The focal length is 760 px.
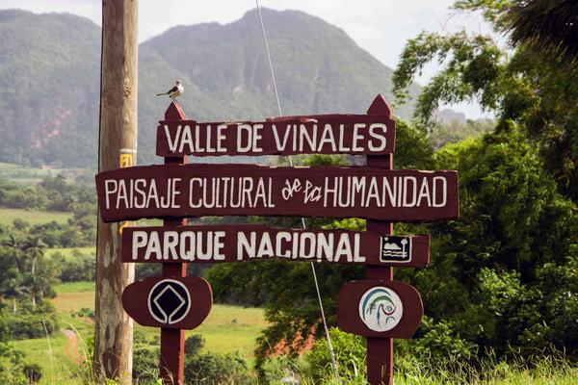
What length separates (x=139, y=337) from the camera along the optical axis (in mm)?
62719

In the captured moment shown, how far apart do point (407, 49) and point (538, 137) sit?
3.65 metres

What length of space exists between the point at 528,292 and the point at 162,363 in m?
8.13

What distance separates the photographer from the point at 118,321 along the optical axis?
6145mm

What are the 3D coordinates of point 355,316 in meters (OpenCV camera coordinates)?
(0.51, 0.95, 5.79)

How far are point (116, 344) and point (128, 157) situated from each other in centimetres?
151

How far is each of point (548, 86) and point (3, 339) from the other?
2091 inches

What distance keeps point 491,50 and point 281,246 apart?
12357 mm

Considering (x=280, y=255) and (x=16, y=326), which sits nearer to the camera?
(x=280, y=255)

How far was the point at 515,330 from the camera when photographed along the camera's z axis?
1266 cm

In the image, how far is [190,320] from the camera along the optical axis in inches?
238

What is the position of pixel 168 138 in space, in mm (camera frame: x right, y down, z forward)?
(-976, -439, 6117)

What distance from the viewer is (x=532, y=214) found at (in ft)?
48.7

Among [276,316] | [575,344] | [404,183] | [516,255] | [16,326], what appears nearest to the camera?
[404,183]

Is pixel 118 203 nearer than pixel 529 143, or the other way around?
pixel 118 203

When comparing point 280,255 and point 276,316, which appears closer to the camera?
point 280,255

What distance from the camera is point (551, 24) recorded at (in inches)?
299

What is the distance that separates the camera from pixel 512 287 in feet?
43.0

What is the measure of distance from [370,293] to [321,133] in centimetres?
128

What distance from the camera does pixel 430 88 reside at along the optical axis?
60.3 feet

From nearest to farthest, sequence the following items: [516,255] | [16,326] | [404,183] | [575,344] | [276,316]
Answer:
1. [404,183]
2. [575,344]
3. [516,255]
4. [276,316]
5. [16,326]

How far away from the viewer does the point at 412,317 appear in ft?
18.7

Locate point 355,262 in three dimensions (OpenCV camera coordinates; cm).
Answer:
(51, 53, 575)
